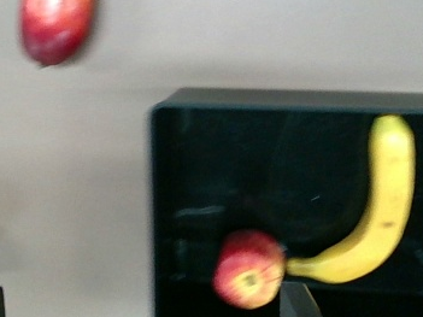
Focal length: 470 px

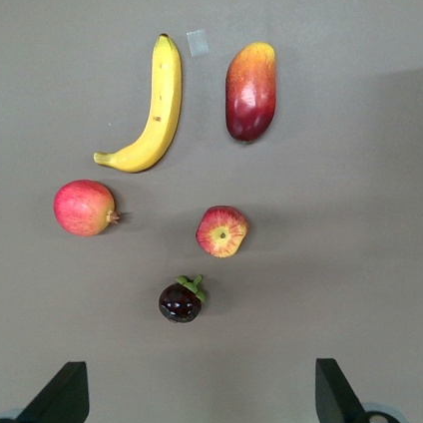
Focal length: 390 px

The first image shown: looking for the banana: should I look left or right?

Right

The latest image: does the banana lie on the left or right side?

Left

